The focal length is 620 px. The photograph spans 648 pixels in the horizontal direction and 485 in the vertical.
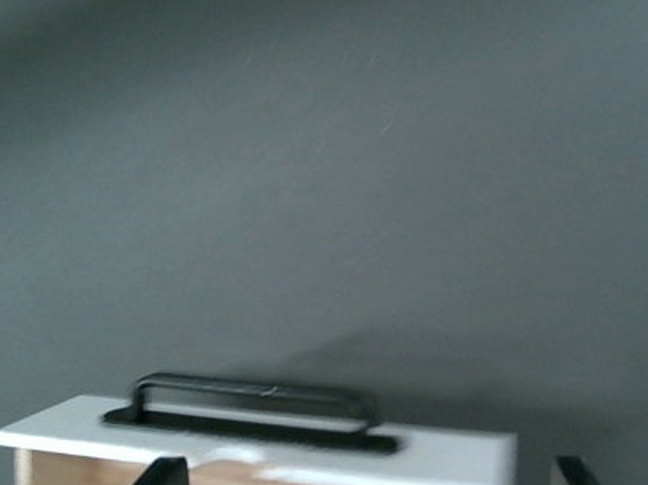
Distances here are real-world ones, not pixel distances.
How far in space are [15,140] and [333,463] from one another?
0.434m

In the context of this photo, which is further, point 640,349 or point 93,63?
point 93,63

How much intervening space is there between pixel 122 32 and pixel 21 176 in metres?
0.165

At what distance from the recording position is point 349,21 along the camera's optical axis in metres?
0.504

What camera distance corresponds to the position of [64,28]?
1.892ft

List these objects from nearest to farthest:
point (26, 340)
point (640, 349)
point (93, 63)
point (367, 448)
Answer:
1. point (367, 448)
2. point (640, 349)
3. point (93, 63)
4. point (26, 340)

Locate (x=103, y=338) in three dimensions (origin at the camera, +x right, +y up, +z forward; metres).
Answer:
(-0.202, -0.089, 0.597)

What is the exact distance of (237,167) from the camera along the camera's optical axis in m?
0.543

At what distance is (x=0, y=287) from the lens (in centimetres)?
62.3

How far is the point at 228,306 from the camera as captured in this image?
55.8 cm

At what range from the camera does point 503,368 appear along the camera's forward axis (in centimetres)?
49.2

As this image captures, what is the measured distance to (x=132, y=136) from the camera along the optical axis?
56.8 centimetres

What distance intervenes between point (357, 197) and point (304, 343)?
0.134 m

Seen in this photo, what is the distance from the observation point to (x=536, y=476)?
49.1 cm

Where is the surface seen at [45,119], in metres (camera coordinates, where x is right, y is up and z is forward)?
(-0.248, 0.110, 0.591)

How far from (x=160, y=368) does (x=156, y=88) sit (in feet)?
0.817

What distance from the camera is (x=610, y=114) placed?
452 mm

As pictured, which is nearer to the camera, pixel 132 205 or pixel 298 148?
pixel 298 148

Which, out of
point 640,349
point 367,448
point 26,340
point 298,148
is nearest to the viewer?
point 367,448

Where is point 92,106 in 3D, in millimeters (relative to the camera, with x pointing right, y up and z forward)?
(-203, 120, 577)

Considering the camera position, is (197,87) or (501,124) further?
(197,87)

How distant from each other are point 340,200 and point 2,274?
0.338m

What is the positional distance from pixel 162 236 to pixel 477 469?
0.346 meters
